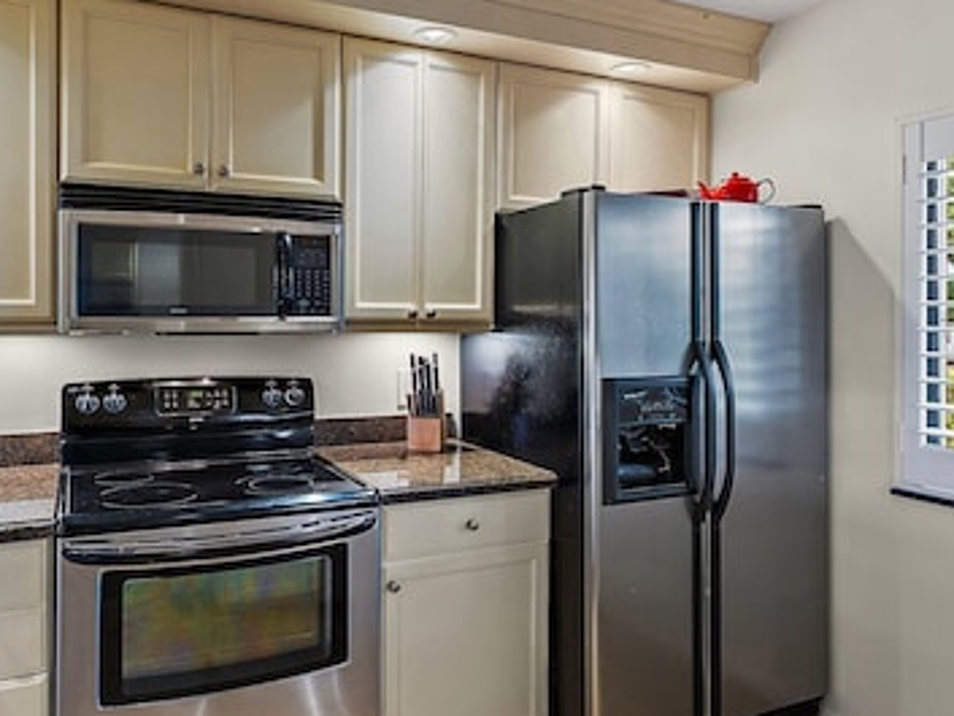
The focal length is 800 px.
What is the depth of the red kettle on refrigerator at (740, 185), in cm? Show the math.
Endpoints: (697, 186), (774, 188)
True size ~ 25.6 cm
Size in pixels = sqrt((774 - 697)**2 + (188 - 186)**2) = 77 px
Distance from the camera = focal length * true size / size in pixels = 800 * 25.6 / 77 = 266.0 cm
